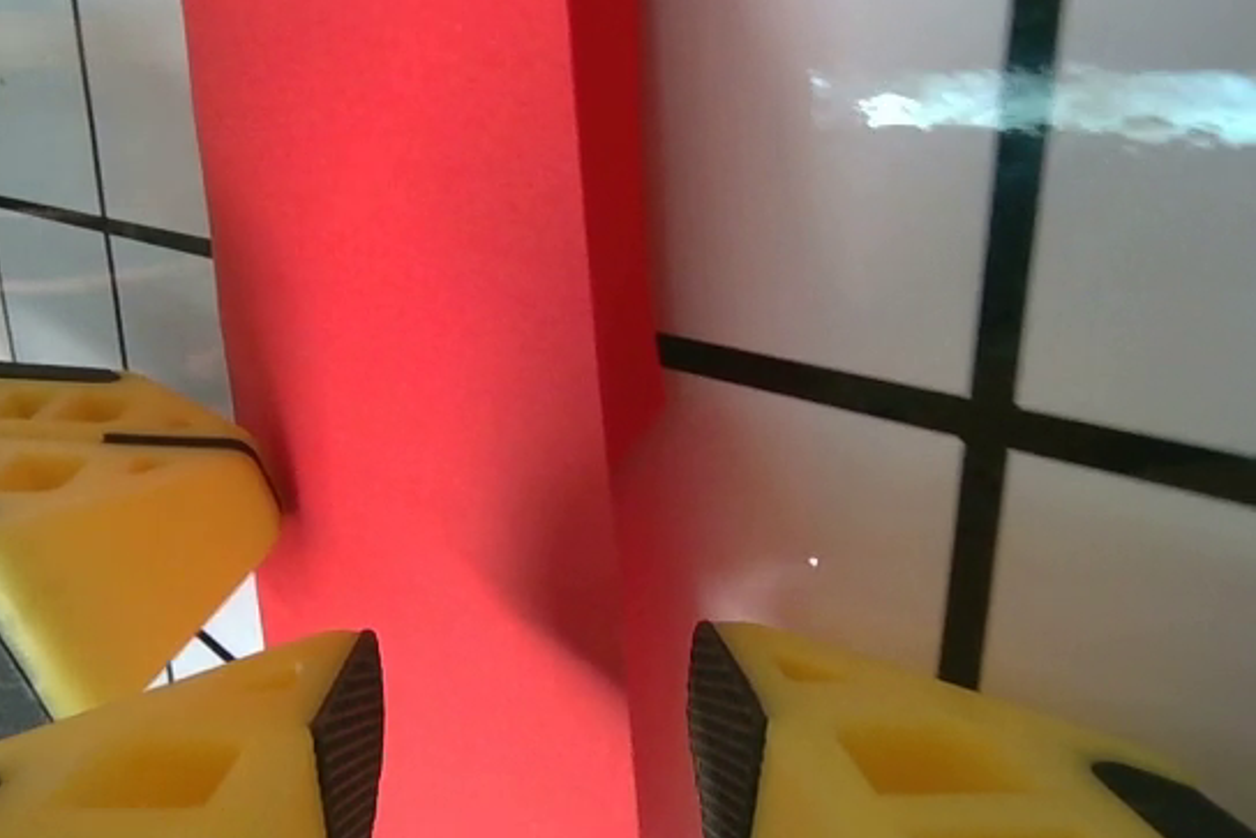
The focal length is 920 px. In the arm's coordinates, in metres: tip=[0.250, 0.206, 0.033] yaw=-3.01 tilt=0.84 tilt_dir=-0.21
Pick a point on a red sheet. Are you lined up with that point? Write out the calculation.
Red sheet: at (428, 218)
Going straight down, the gripper lands at: (609, 633)
Error right in the image ≈ -0.024 m
Error up in the image ≈ 0.045 m
Image right, in the arm's axes = (cos(yaw), sin(yaw)) = (cos(-3.01), sin(-3.01)) = (-0.991, -0.131)
Image up, in the arm's axes = (-sin(yaw), cos(yaw)) = (0.131, -0.991)
Move = error right · image right + error up · image up = -0.024 · (-0.991, -0.131) + 0.045 · (0.131, -0.991) = (0.030, -0.041) m
Target = tip + move = (0.250, 0.206) + (0.030, -0.041) = (0.280, 0.165) m
Distance to move = √(0.030² + (-0.041)²) = 0.051 m
Lined up (within 0.02 m)? 0.051 ≥ 0.02, so no
